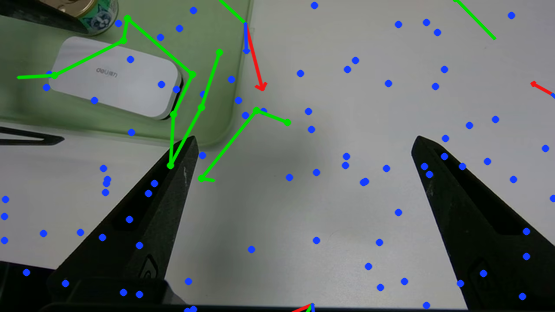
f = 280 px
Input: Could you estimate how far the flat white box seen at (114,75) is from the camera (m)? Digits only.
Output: 0.277
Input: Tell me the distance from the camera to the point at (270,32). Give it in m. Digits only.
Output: 0.312
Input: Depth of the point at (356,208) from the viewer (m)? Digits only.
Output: 0.281
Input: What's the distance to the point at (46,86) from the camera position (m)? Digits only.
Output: 0.314
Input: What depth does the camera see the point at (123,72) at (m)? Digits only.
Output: 0.277
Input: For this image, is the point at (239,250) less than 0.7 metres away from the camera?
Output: Yes
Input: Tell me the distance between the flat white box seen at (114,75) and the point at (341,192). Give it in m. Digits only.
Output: 0.254
